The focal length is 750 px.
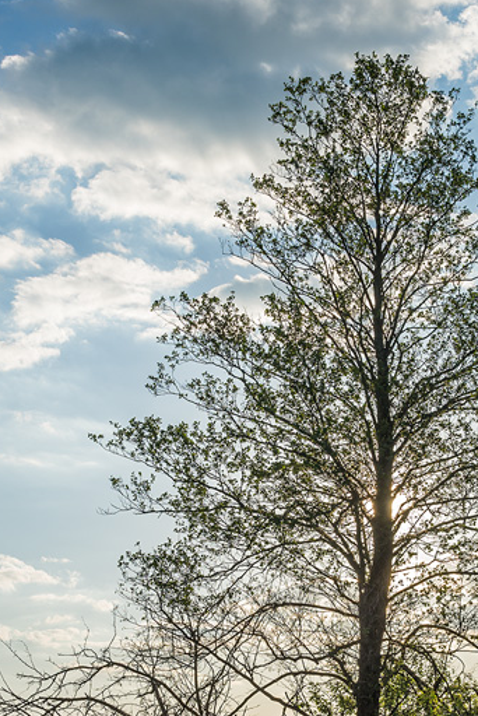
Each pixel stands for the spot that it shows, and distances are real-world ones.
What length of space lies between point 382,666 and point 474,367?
529cm

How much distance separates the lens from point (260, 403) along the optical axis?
13150 mm

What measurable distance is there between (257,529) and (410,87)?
8856 mm

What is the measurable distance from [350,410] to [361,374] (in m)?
0.67

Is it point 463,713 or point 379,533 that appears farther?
point 379,533

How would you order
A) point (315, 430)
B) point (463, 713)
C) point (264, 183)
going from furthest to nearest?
point (264, 183) > point (315, 430) > point (463, 713)

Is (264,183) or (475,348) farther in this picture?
(264,183)

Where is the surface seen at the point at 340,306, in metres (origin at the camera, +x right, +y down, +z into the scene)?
(1.94, -0.96, 14.33)

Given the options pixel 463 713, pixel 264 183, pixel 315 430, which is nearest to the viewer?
pixel 463 713

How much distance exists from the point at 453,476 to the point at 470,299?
3128 mm

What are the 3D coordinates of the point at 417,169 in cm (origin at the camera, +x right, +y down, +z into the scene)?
(337, -352, 1429)

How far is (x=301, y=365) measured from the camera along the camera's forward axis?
13.3 m

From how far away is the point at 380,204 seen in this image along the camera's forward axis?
1450 centimetres

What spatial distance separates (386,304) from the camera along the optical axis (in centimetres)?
1434

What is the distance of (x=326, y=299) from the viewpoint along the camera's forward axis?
14.4 meters

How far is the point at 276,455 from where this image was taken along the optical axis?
13.0 m

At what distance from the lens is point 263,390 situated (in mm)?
13179

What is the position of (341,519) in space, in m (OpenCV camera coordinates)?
(1.84, 2.88, 13.14)

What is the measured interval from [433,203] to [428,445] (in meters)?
4.55

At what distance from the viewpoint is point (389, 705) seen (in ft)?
35.8

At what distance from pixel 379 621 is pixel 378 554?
112 centimetres

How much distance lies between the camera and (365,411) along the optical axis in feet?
43.7
